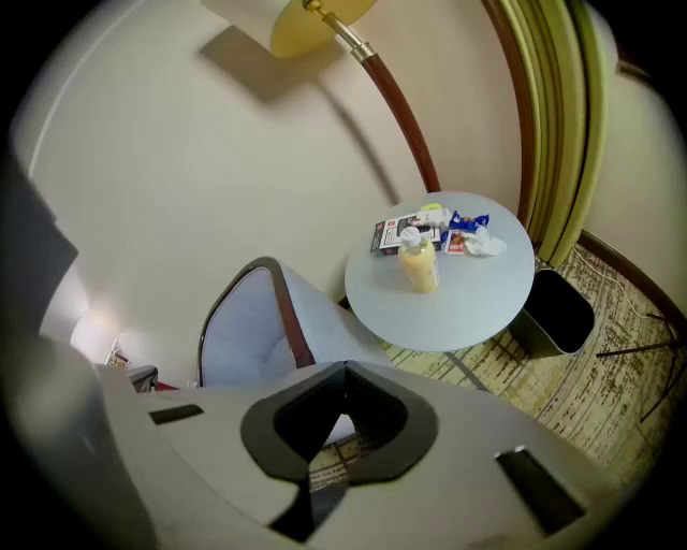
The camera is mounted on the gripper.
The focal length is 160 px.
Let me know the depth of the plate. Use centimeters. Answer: This image doesn't seem to have a plate in it.
